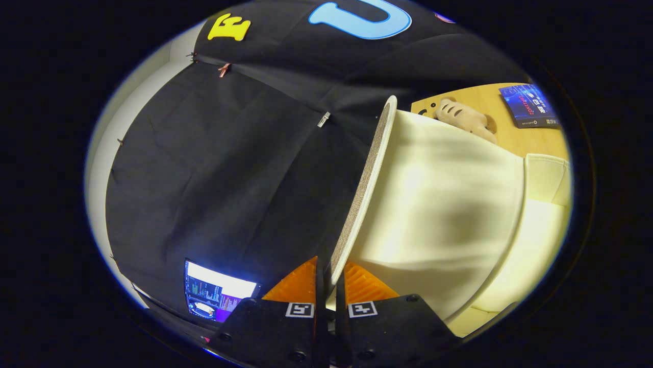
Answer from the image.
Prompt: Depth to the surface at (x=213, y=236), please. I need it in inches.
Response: about 22.0 in

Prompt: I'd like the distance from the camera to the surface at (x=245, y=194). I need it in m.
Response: about 0.645 m

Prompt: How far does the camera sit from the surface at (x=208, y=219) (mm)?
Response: about 562 mm

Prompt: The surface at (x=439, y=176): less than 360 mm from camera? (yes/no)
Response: yes

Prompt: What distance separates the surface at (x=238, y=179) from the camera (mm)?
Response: about 636 mm

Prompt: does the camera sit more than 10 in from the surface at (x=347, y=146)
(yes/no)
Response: yes

